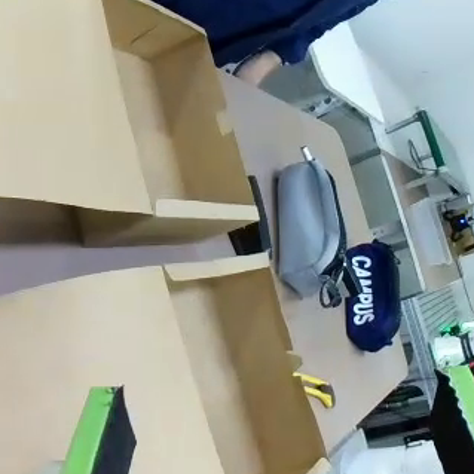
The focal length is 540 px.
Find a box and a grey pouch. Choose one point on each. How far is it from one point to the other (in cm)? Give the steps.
Box: at (92, 106), depth ≈ 38.6 cm
Grey pouch: at (309, 242), depth ≈ 75.3 cm
Offset in the image plane ≈ 22.2 cm
Depth offset = 75.3 − 38.6 = 36.7 cm
Straight-line distance = √(offset in the image plane² + depth offset²) = √(22.2² + 36.7²) = 42.9 cm
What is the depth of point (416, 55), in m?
3.048
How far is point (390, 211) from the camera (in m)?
2.362
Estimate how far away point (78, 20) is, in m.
0.396
